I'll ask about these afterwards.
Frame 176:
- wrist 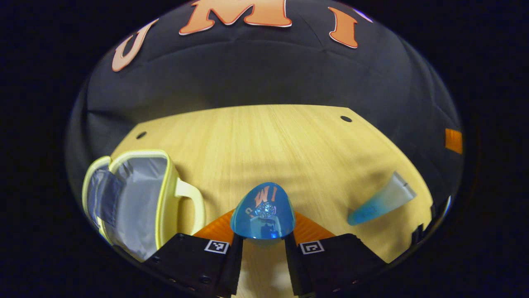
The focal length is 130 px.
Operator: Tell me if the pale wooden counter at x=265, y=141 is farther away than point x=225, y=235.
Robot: yes
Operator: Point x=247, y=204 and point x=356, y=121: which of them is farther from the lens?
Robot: point x=356, y=121
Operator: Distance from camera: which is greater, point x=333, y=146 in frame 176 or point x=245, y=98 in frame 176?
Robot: point x=245, y=98 in frame 176
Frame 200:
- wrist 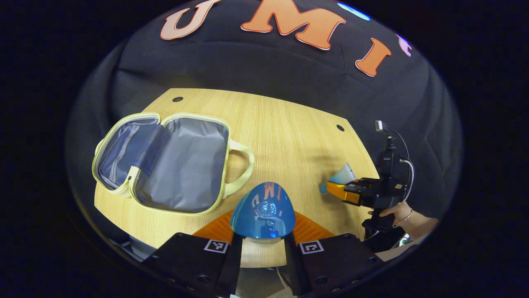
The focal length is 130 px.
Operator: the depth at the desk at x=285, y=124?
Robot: 535 mm
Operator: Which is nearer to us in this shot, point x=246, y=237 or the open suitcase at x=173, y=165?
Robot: point x=246, y=237
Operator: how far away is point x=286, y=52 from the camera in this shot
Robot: 409 mm
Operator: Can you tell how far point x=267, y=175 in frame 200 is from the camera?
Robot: 344 mm
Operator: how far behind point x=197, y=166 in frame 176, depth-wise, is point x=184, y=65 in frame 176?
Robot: 44 mm
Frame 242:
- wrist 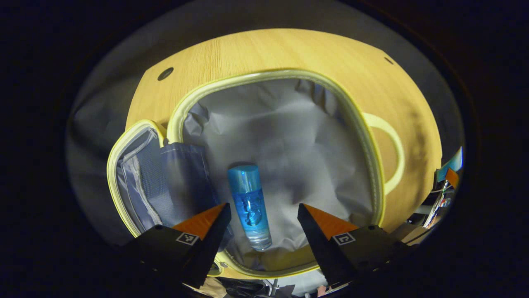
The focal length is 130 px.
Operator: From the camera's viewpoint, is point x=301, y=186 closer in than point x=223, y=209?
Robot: no
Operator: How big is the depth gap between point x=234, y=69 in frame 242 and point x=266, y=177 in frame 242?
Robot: 50 mm
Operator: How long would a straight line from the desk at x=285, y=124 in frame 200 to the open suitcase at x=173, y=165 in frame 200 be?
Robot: 446 mm
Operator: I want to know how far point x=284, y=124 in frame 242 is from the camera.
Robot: 197 mm
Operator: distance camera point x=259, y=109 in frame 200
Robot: 570 mm
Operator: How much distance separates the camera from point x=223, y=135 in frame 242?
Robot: 197 mm
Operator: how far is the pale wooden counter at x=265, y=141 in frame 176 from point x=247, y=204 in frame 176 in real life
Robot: 248 mm
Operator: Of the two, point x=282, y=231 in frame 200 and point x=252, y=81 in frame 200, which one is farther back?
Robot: point x=252, y=81 in frame 200
